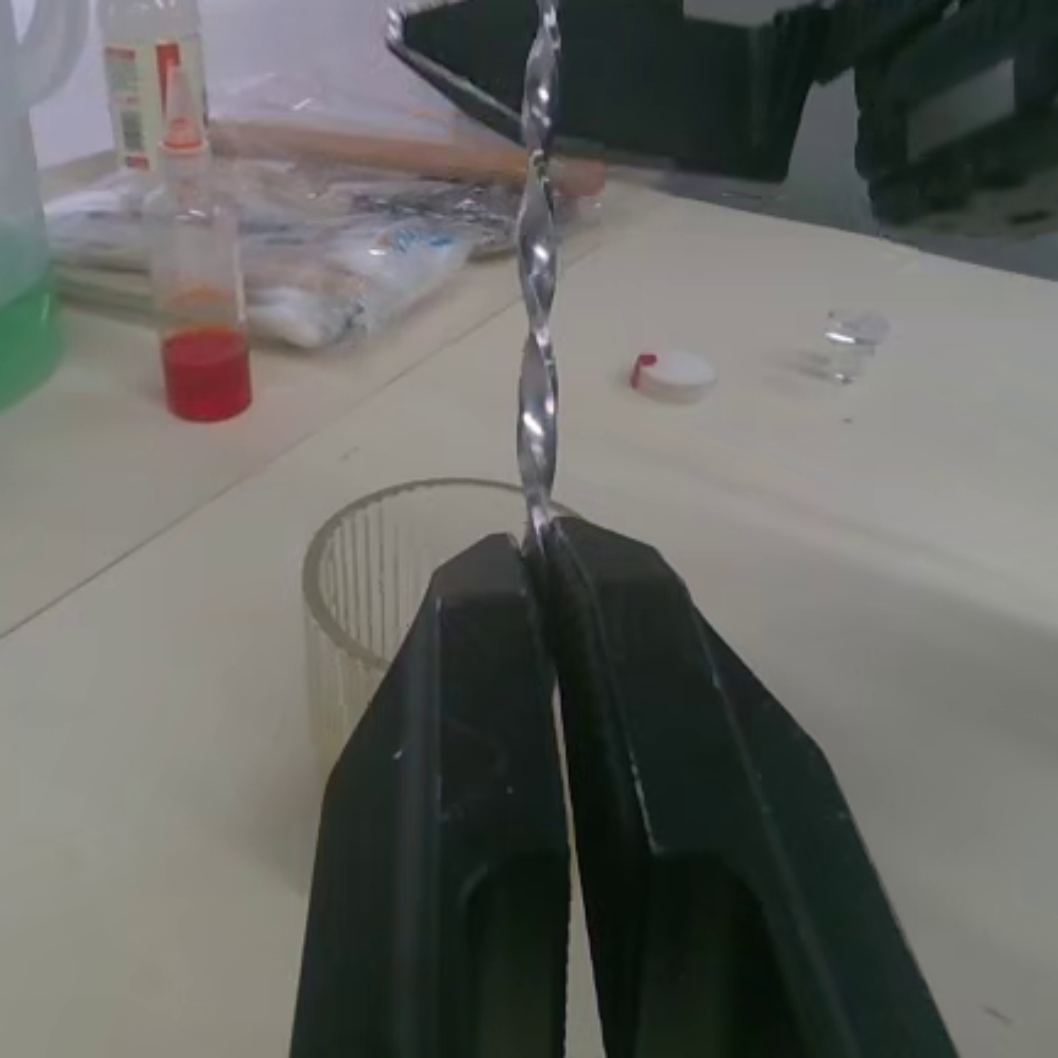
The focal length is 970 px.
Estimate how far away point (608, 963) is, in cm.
6.5
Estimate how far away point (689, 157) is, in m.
0.16
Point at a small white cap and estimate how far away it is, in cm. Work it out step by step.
Location: (679, 378)
Opposite edges: (630, 377), (713, 377)
Span in the image = 713 - 630 = 83 px
Actual span ≈ 3.8 cm
Distance from the camera = focal length * actual span / span in the image = 970 * 3.8 / 83 = 44.4 cm
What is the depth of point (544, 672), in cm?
6.8
